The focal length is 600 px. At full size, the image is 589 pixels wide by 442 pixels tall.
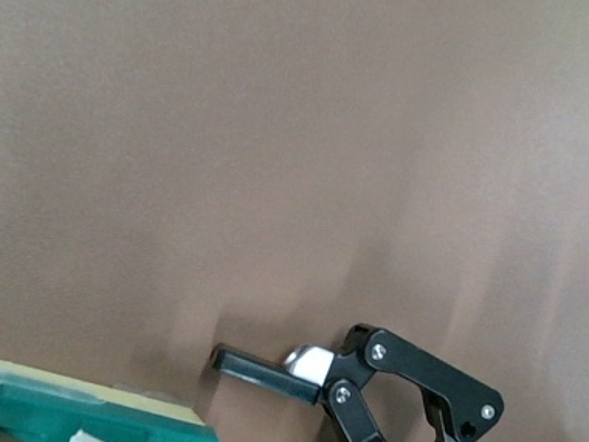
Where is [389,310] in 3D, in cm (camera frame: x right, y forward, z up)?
(4.1, 25.1, -3.8)

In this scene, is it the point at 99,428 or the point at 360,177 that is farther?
the point at 360,177

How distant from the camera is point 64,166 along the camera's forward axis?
7.42 inches

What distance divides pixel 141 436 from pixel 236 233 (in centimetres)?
7.6

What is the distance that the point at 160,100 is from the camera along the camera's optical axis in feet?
0.658

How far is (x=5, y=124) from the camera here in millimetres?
180

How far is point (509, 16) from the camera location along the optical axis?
27.0 centimetres

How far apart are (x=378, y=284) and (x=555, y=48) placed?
14.7cm

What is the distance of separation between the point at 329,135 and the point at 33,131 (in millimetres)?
102

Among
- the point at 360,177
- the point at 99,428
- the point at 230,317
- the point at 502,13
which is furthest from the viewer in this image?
the point at 502,13

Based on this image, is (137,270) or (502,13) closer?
(137,270)

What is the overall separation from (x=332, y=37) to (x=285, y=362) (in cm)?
12.1

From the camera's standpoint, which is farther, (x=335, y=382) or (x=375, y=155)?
(x=375, y=155)

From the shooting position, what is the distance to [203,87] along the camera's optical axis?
0.679 feet

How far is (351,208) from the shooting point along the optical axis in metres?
0.238

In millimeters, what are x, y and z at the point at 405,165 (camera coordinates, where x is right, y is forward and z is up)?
(46, 249, 23)

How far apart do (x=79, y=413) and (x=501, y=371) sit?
0.670 feet

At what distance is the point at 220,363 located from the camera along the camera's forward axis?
7.88 inches

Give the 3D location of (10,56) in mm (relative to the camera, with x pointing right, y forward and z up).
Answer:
(-81, 180, 47)

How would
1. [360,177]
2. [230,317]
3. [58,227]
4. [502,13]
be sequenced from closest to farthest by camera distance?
[58,227] → [230,317] → [360,177] → [502,13]

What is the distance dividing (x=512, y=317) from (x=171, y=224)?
0.579ft

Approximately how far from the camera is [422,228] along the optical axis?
0.256m

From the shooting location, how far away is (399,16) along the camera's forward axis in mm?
242
